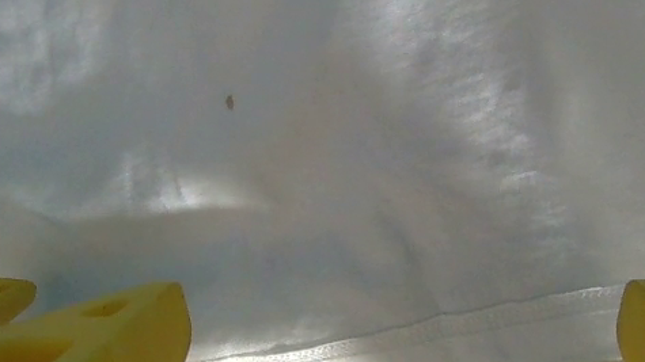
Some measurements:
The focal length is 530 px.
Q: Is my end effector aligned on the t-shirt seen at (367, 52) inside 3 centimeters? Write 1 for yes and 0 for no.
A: 1
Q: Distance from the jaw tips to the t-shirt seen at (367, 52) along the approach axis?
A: 96 millimeters
